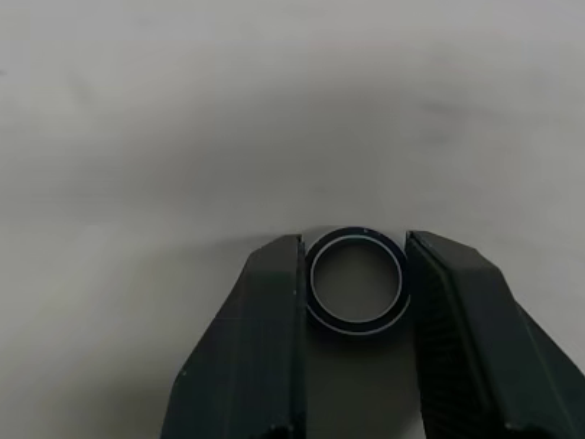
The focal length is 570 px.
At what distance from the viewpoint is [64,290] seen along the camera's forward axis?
0.330 feet

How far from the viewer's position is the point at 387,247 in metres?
0.10

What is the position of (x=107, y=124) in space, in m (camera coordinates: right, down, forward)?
(-0.038, -0.020, 0.118)

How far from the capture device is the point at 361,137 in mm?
116

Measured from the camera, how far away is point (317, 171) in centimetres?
11.2

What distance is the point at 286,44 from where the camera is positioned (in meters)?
0.13

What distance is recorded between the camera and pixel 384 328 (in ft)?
0.31

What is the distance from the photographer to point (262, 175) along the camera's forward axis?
112 millimetres

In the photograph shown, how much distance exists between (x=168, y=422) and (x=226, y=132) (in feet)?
0.22

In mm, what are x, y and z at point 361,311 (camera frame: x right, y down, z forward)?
(12, 16, 98)

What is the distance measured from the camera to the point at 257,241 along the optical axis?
0.343 ft

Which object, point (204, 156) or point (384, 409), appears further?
point (204, 156)

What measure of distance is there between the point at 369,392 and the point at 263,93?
0.07m

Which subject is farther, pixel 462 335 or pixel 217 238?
pixel 217 238

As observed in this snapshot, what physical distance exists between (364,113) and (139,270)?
2.18 inches

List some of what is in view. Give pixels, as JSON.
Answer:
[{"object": "small ring", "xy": [358, 280]}]

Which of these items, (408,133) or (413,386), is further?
(408,133)

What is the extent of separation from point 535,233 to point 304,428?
64 mm
